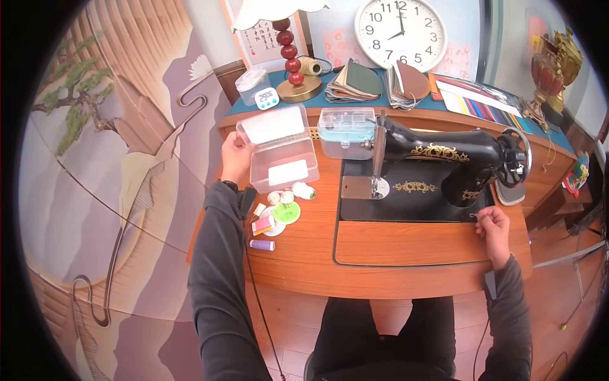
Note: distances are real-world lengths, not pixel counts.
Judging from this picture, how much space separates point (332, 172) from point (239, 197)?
232 millimetres

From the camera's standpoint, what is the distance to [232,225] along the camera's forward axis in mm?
344

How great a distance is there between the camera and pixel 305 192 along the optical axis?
0.45 meters

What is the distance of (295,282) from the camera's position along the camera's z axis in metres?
0.37

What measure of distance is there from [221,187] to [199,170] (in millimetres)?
757

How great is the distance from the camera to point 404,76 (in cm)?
44.7

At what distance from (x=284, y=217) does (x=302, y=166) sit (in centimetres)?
15.4

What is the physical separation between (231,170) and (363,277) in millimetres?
356

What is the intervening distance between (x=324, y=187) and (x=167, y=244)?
2.767 ft

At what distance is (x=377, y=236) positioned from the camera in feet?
1.30

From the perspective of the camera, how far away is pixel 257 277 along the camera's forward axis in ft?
1.26

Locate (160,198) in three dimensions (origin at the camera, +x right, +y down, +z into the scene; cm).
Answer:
(-75.5, 1.6, 70.1)

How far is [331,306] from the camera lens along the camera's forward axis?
533mm

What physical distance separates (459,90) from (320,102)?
46.6 cm

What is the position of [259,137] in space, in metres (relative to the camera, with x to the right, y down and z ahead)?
(-0.158, -0.151, 0.483)

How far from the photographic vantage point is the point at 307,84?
0.54 m

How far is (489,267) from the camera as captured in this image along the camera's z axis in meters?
0.30

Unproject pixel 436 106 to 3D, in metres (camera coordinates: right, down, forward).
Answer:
(0.327, -0.249, 0.438)
